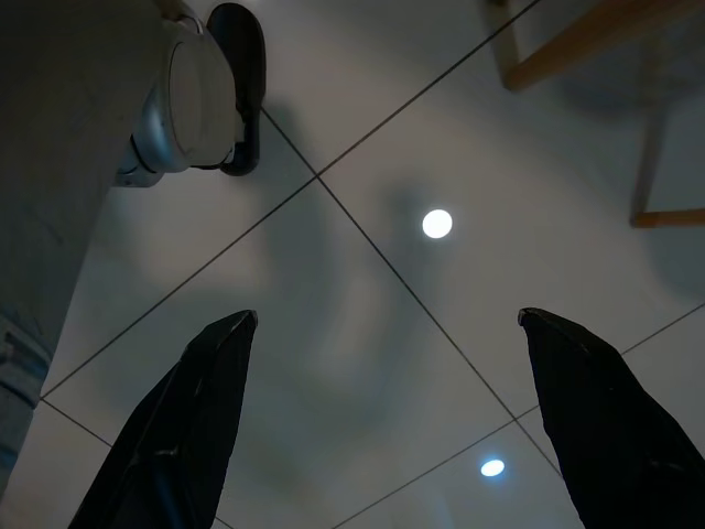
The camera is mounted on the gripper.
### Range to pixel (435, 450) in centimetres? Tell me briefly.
In this image, the depth of pixel (435, 450) is roughly 87.6 centimetres.

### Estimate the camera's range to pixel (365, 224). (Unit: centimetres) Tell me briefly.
Pixel (365, 224) has a depth from the camera of 67.1 centimetres.

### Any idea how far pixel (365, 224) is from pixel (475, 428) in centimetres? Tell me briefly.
As the crow flies, pixel (365, 224) to pixel (475, 428) is 48.5 centimetres.

